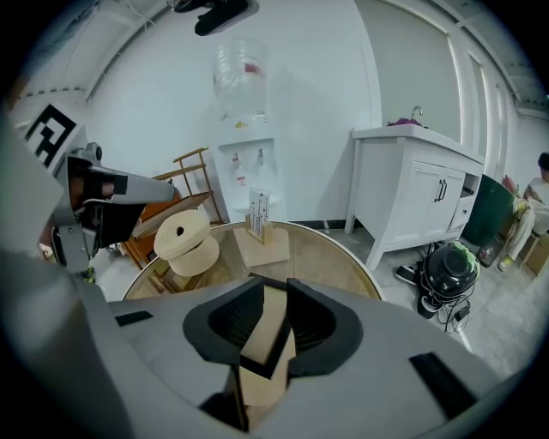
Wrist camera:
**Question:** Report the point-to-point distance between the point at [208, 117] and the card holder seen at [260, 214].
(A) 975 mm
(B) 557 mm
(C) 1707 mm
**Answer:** (A) 975 mm

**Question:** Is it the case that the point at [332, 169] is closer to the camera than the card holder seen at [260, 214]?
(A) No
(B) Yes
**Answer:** (A) No

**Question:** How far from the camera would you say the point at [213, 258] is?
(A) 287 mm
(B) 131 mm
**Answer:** (A) 287 mm

